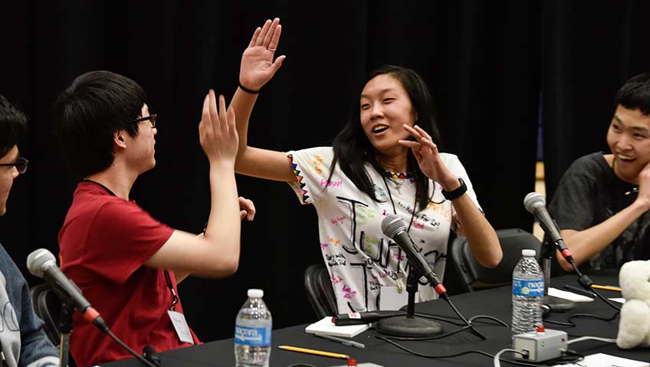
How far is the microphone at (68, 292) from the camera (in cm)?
347.3
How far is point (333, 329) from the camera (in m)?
3.918
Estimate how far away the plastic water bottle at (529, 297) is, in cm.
405.1
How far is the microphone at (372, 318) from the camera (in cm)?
397.0
